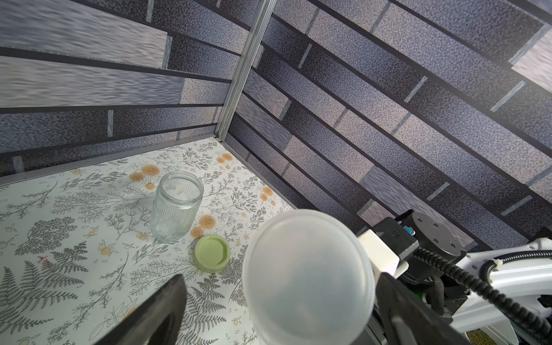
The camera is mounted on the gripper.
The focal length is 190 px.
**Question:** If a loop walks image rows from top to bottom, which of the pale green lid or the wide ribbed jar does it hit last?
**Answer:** the pale green lid

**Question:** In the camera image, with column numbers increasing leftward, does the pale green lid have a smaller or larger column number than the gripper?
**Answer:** larger

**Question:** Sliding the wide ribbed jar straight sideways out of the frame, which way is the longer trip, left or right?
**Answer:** right

